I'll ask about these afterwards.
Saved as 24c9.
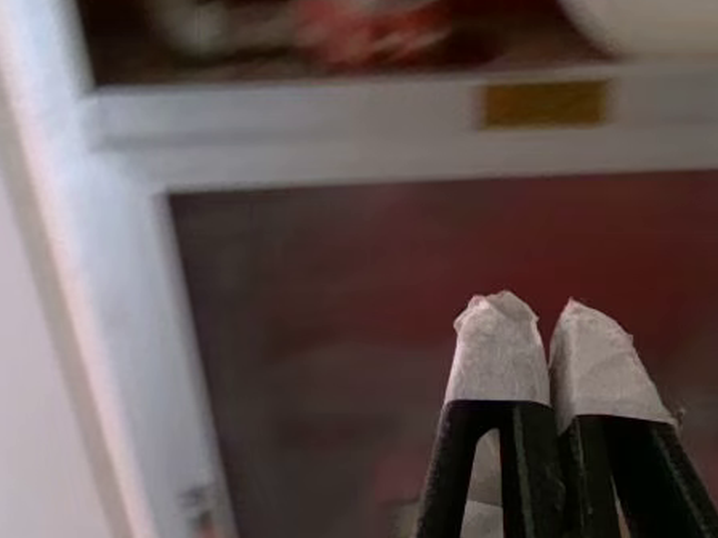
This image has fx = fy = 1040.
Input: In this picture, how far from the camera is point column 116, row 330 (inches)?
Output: 33.6 inches, roughly.
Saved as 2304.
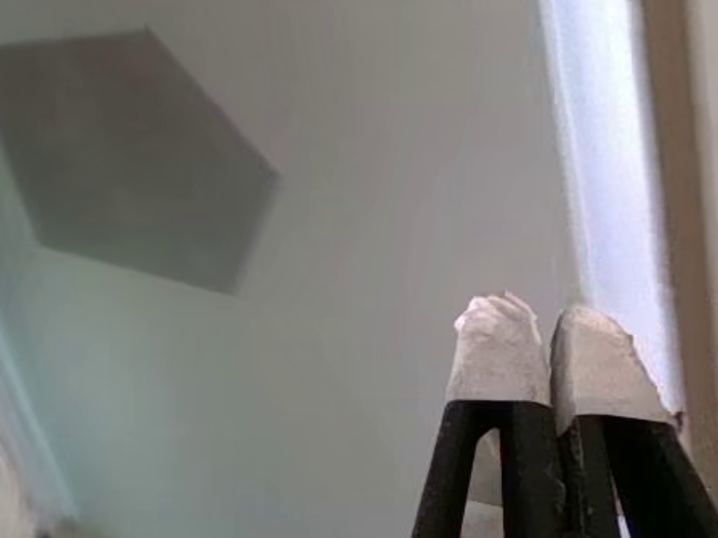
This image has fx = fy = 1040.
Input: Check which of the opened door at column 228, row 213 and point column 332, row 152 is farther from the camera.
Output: That's the opened door at column 228, row 213.
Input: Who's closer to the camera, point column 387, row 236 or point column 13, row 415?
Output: Looks like point column 387, row 236.
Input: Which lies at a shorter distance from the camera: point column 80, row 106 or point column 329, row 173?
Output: The closer one is point column 329, row 173.
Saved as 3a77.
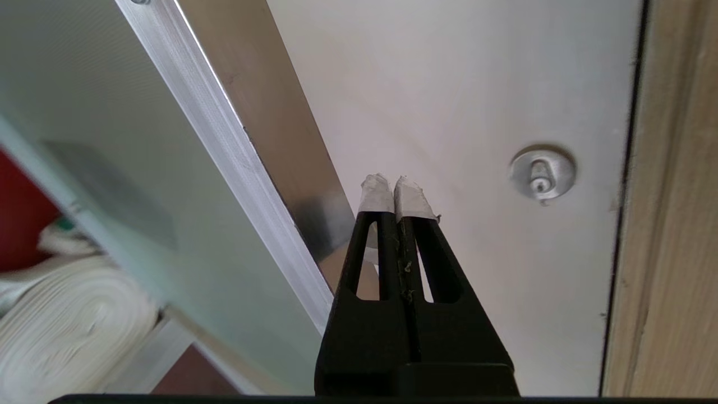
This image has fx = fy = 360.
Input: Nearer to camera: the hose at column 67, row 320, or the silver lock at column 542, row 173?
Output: The silver lock, by the look of it.
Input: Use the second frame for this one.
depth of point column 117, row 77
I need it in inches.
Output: It's about 19.1 inches away.
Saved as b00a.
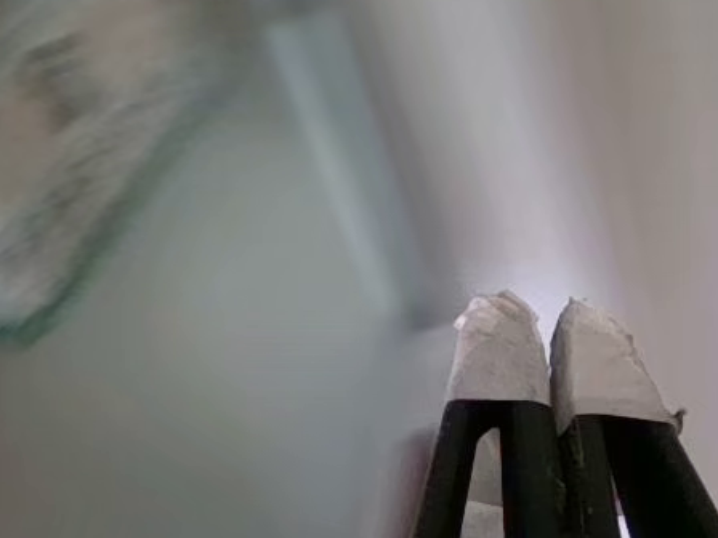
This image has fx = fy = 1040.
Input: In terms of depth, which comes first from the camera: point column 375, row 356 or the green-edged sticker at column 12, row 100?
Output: The green-edged sticker at column 12, row 100, it seems.
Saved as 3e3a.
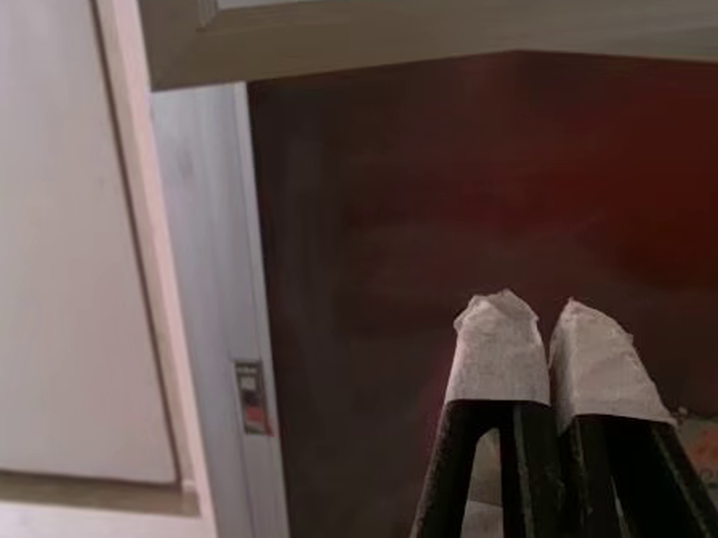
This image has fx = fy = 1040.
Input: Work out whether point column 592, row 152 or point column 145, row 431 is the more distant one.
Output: Probably point column 145, row 431.
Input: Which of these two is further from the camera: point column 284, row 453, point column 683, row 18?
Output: Point column 284, row 453 is farther.
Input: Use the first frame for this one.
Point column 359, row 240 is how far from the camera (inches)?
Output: I'd estimate 31.6 inches.
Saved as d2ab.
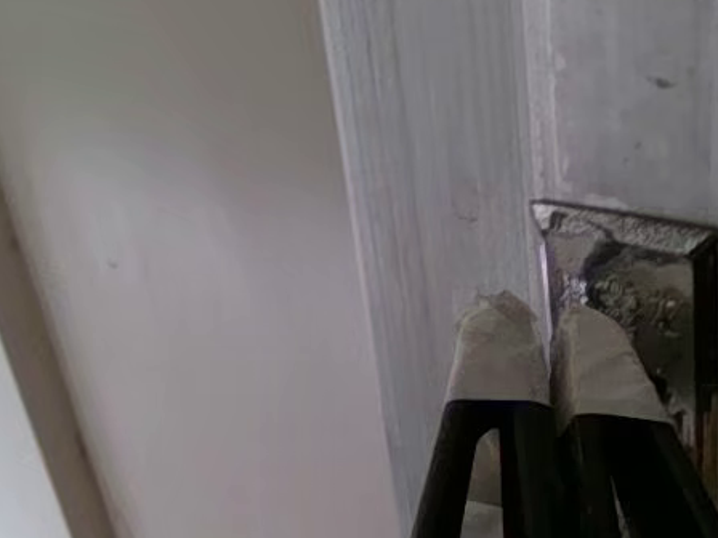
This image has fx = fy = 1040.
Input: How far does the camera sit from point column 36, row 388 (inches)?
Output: Estimated at 33.8 inches.
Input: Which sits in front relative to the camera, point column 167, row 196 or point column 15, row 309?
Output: Pretty sure it's point column 167, row 196.
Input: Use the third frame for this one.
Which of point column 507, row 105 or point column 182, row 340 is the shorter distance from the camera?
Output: Point column 507, row 105 is closest.
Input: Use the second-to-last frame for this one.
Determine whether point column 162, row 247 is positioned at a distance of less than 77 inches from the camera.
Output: Yes.
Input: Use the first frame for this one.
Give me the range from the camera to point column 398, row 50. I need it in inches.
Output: Around 30.0 inches.
